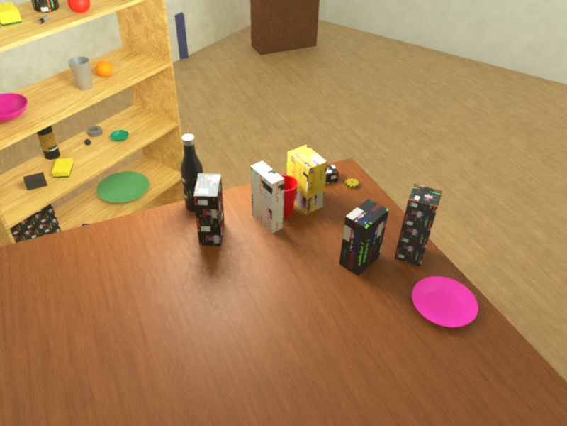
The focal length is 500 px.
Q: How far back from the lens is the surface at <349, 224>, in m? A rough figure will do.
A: 1.2
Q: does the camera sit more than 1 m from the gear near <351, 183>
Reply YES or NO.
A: YES
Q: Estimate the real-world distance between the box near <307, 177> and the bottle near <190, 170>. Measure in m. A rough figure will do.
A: 0.3
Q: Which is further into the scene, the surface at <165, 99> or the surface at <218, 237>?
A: surface at <165, 99>
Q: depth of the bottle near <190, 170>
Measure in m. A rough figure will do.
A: 1.4
